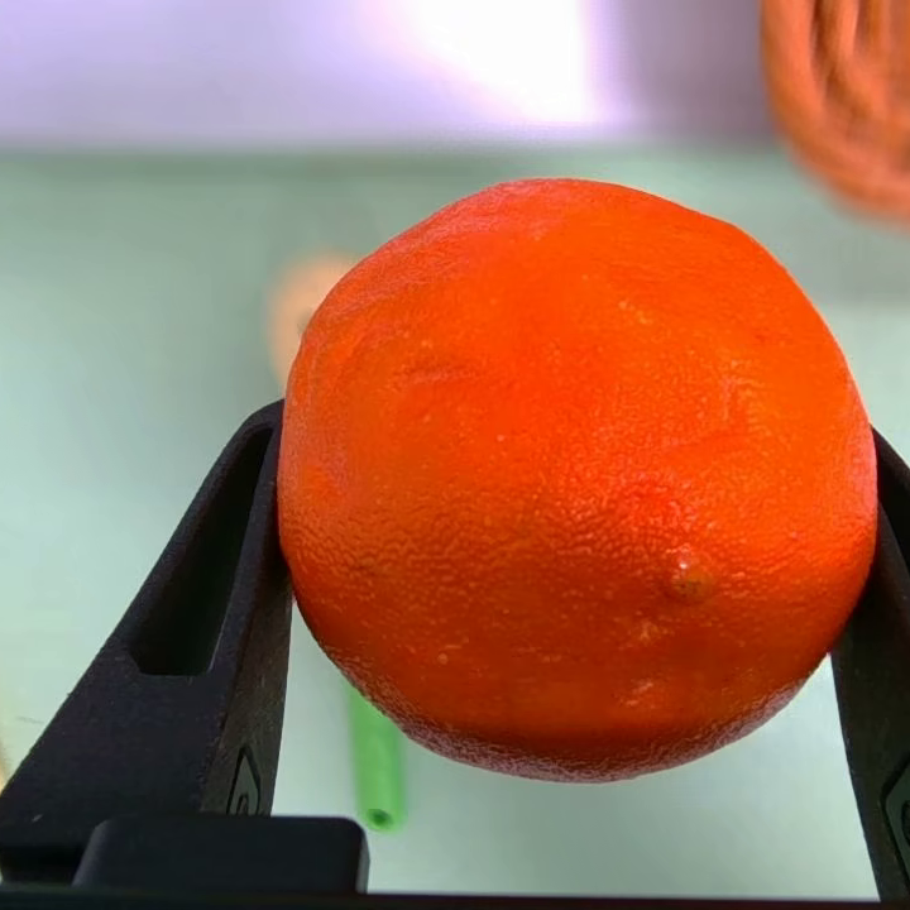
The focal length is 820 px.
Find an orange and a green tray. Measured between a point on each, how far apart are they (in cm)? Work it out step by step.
Orange: at (578, 491), depth ≈ 6.8 cm
Green tray: at (56, 279), depth ≈ 25.5 cm
Gap in the image plane ≈ 15.2 cm
Depth gap = 25.5 − 6.8 = 18.7 cm
Total distance = √(gap in the image plane² + depth gap²) = √(15.2² + 18.7²) = 24.1 cm
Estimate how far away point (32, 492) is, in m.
0.262
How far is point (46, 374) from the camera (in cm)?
25.8
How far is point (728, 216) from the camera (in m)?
0.232
